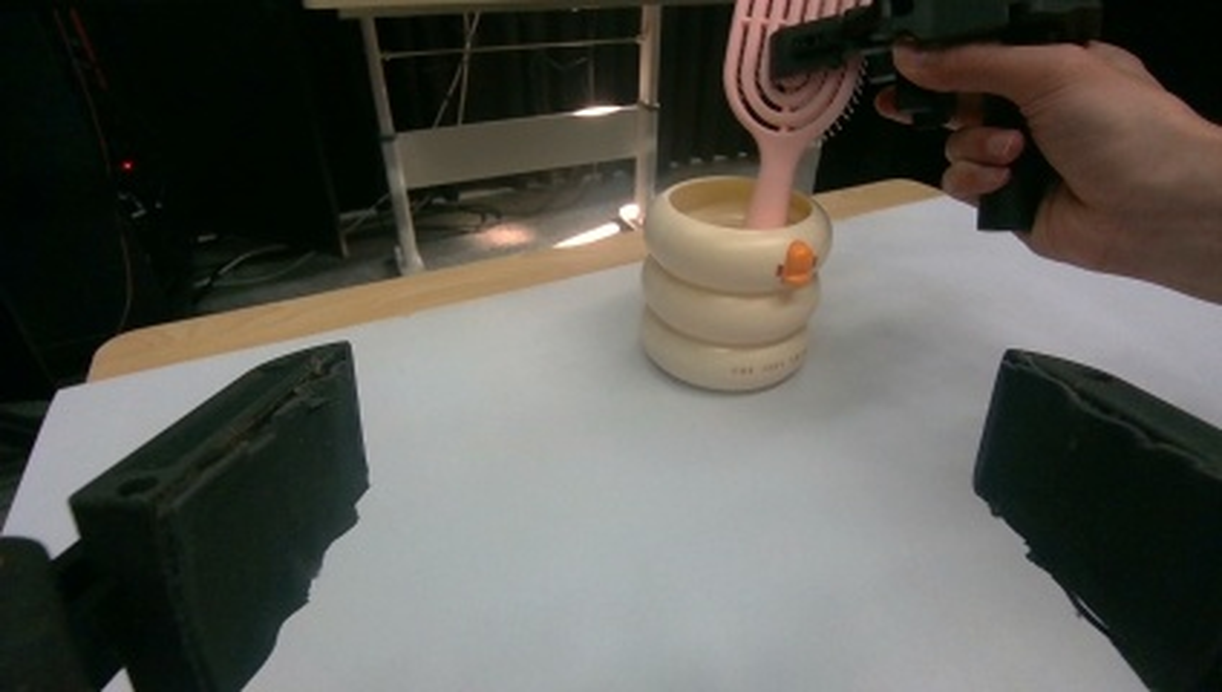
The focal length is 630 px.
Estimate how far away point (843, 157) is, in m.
1.503
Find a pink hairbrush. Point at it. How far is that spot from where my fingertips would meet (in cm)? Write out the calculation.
Where the fingertips would meet: at (664, 387), depth ≈ 11.4 cm
Pink hairbrush: at (788, 108), depth ≈ 33.1 cm
Ahead = object depth - fingertip depth = 33.1 - 11.4 = 21.7 cm
Right of the fingertips ≈ 8.4 cm
Down from the fingertips ≈ -13.4 cm
Distance = sqrt(ahead^2 + right^2 + down^2) = sqrt(21.7^2 + 8.4^2 + (-13.4)^2) = 26.9 cm
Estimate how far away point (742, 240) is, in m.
0.306
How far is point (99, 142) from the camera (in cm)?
106.3
